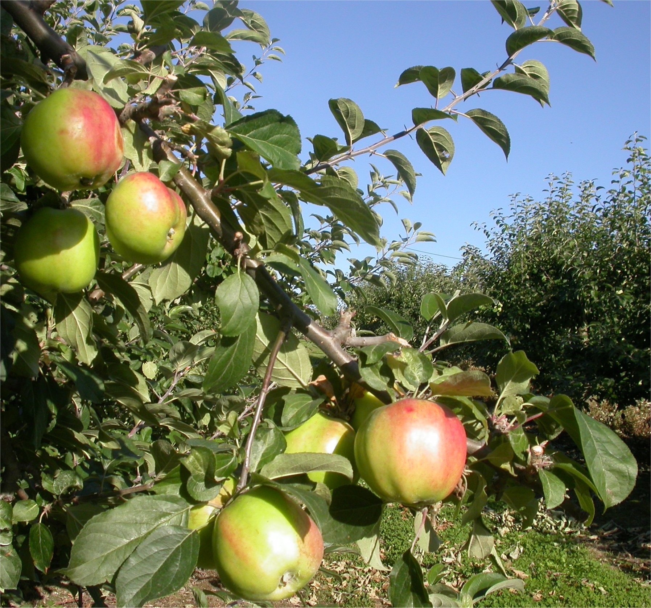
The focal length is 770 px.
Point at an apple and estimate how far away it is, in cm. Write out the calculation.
Location: (266, 545)
Edges: (246, 492), (285, 598)
Apparent size = sqrt((285 - 246)**2 + (598 - 492)**2) = 113 px
Real size ~ 7.6 cm
Distance = focal length * real size / apparent size = 770 * 7.6 / 113 = 51.8 cm
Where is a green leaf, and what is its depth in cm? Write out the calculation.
Location: (120, 536)
Edges: (66, 575), (179, 497)
Apparent size = sqrt((179 - 66)**2 + (575 - 497)**2) = 137 px
Real size ~ 9.3 cm
Distance = focal length * real size / apparent size = 770 * 9.3 / 137 = 52.3 cm
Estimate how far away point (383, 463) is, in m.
0.560
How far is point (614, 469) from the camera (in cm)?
53.8
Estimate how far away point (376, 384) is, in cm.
58.8
